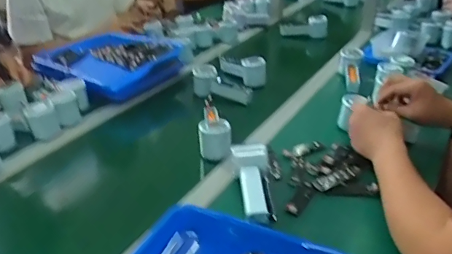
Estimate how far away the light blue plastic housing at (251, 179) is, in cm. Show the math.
Endpoints: (248, 144), (260, 224)
True size ≈ 12.6 cm
Apparent size = √((260 − 248)² + (224 − 144)²) = 81 px
Focal length ≈ 420 px
Distance = focal length × true size ÷ apparent size = 420 × 12.6 ÷ 81 = 65.3 cm
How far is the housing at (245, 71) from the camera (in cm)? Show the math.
Endpoints: (220, 67), (266, 67)
True size ≈ 12.0 cm
Apparent size = 266 − 220 = 46 px
Distance = focal length × true size ÷ apparent size = 420 × 12.0 ÷ 46 = 109.6 cm
